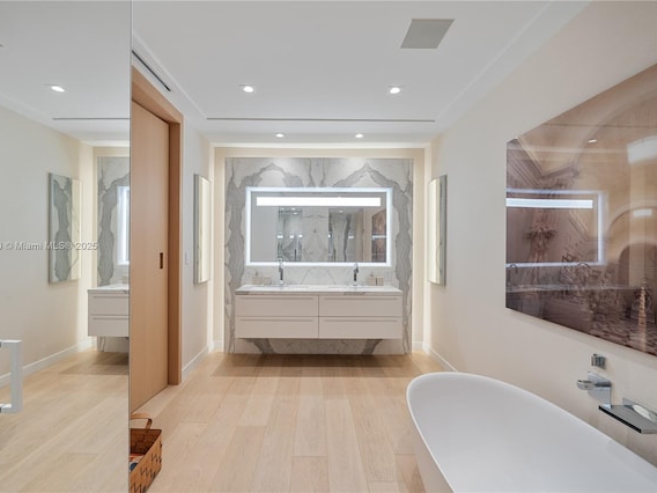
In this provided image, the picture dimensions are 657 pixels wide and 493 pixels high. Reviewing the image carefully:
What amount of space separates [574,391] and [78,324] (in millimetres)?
2124

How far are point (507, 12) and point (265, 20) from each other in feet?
4.02

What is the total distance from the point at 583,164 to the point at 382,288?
2557 millimetres

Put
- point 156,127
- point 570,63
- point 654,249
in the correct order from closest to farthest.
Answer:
point 654,249 → point 570,63 → point 156,127

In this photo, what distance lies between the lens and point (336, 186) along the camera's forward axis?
170 inches

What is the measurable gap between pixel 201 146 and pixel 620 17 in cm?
349

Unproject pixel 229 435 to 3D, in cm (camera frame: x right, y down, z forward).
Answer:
(-66, 126, 242)

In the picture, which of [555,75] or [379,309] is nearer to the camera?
[555,75]

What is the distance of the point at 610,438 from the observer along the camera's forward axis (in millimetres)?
1506

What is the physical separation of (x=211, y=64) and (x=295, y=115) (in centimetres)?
104

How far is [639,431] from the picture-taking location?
50.4 inches

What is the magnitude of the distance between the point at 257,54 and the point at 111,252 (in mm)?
1730

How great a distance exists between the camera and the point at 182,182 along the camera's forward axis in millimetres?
3302

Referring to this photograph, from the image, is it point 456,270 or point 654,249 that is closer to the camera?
point 654,249

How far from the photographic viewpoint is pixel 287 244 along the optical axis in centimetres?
437

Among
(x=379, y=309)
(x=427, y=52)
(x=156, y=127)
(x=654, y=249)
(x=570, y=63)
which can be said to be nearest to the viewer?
(x=654, y=249)

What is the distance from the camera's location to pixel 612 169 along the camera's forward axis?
157cm

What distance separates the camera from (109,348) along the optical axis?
3.31 ft

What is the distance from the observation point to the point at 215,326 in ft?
14.3

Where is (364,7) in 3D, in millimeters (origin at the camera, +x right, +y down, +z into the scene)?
(179, -1183, 1810)

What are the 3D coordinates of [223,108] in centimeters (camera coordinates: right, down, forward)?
(-91, -120, 314)

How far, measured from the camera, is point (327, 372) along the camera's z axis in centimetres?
373

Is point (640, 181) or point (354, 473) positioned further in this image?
point (354, 473)
